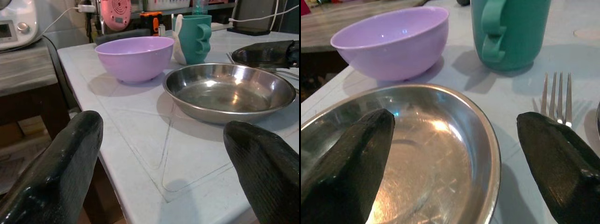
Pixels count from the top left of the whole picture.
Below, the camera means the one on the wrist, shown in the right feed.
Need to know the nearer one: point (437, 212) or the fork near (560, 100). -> The closer one is point (437, 212).
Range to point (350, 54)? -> 19 centimetres or so.
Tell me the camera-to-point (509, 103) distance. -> I'd say 18 centimetres.
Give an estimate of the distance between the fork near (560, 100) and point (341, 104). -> Somewhere around 20 centimetres.
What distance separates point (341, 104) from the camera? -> Around 17 centimetres.
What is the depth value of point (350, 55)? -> 19 centimetres.
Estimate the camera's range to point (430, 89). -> The depth is 16 centimetres.
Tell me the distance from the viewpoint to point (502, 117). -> It's 17 centimetres away.
